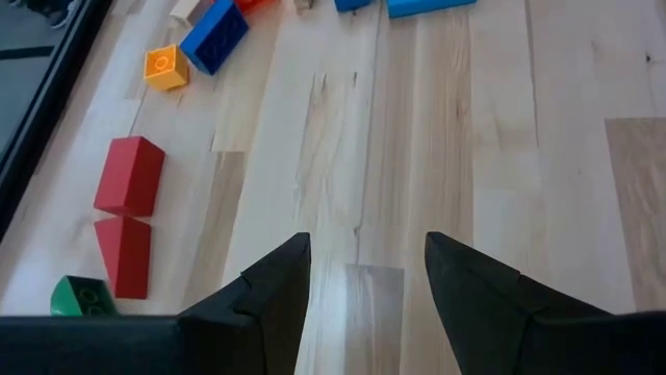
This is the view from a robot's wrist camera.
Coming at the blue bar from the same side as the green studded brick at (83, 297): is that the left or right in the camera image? left
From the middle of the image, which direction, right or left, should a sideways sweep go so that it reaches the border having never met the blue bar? right
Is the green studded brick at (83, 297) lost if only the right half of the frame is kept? yes
